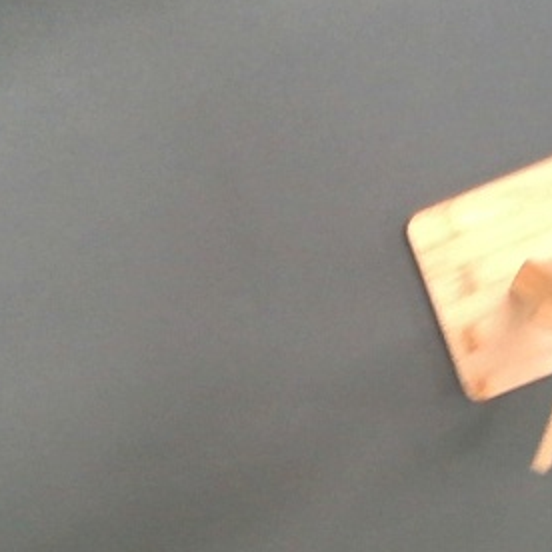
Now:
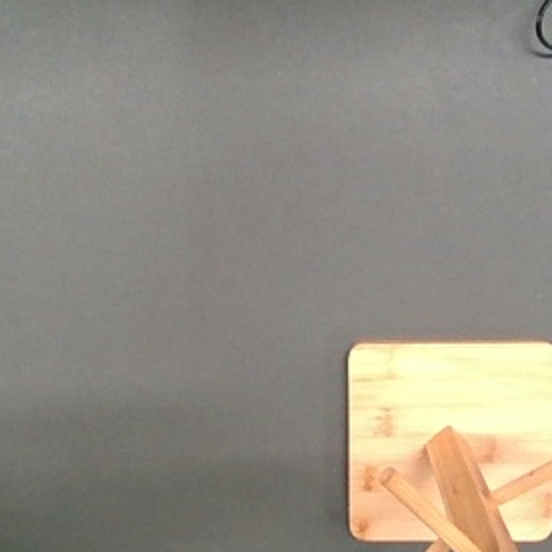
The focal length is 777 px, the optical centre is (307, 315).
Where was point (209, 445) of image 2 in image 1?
[306, 369]
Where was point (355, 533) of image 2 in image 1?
[473, 396]
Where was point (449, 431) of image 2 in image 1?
[529, 264]
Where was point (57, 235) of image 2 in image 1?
[81, 227]
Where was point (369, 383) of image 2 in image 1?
[436, 249]
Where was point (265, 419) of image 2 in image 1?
[349, 323]
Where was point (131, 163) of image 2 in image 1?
[124, 128]
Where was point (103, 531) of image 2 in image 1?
[238, 487]
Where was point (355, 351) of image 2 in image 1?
[411, 224]
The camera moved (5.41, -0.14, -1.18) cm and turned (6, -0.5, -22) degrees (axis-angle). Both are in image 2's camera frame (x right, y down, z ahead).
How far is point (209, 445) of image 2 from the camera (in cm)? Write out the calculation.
Same point in image 1: (306, 369)
Lens distortion: small
Without the rotation = (306, 369) rotated by (-6, 0.5, 22) degrees = (277, 447)
Parallax in x = 277 - 209 = 68 px
Pixels from centre = 277 - 307 = -30 px
Depth = (focal length * move right - pixels from centre * move ahead) / parallax = (777 * 5.41 - (-30) * (-1.18)) / 68 = (4203.57 - 35.4) / 68 = 4168.17 / 68 = 61.3 cm
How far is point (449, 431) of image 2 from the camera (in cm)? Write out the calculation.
Same point in image 1: (529, 264)
Lens distortion: small
Without the rotation = (529, 264) rotated by (-6, 0.5, 22) degrees = (525, 432)
Parallax in x = 525 - 449 = 76 px
Pixels from centre = 525 - 307 = 218 px
Depth = (focal length * move right - pixels from centre * move ahead) / parallax = (777 * 5.41 - 218 * (-1.18)) / 76 = (4203.57 - (-257.24)) / 76 = 4460.81 / 76 = 58.7 cm
